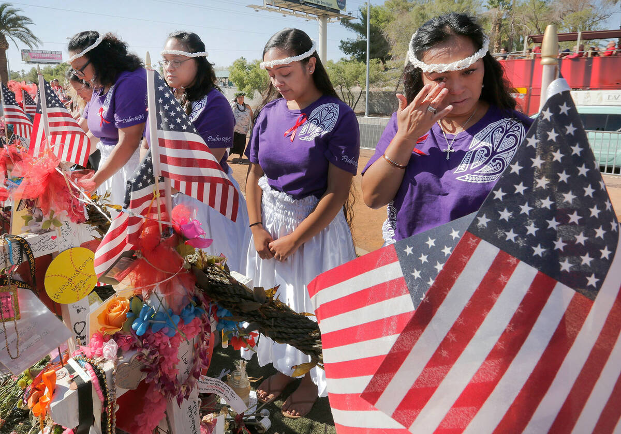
Any idea how wide the woman in purple shirt at <298, 196> is? Answer: Looks like 37 cm.
Depth to the silver cross necklace, please. Answer: 151 cm from the camera.
Quick question, how long is the white floral headband at <447, 65>? Answer: Roughly 19 cm at its longest.
how long the woman in purple shirt at <298, 196> in real life Answer: It comes to about 138 cm.
Which is the more distant of the white floral headband at <447, 65> and the woman in purple shirt at <298, 196>? Answer: The woman in purple shirt is the more distant one.
